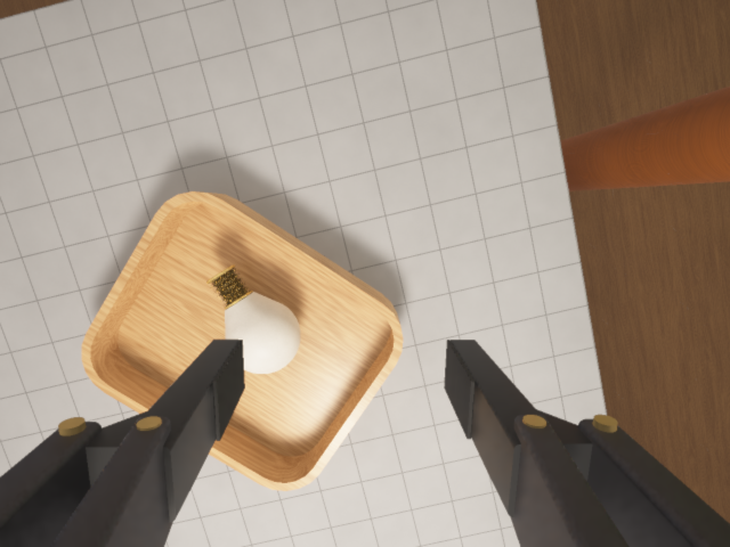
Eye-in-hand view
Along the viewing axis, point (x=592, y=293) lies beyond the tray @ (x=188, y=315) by 80.4 centimeters.
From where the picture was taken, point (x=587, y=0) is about 107.8 centimeters away.
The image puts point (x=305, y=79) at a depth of 35.7 centimeters.
